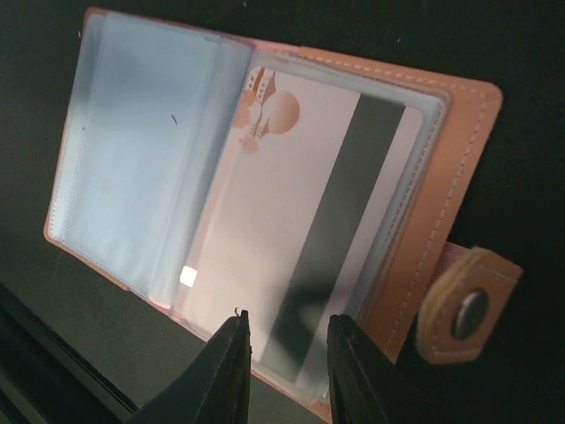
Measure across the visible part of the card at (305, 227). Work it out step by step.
Real size ≈ 5.4 cm
Edge pixels: (210, 191), (368, 252)
Size in the image = sqrt((368 - 210)^2 + (252 - 191)^2) = 169 px
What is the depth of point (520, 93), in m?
0.085
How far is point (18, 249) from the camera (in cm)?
17.9
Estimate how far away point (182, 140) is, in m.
0.118
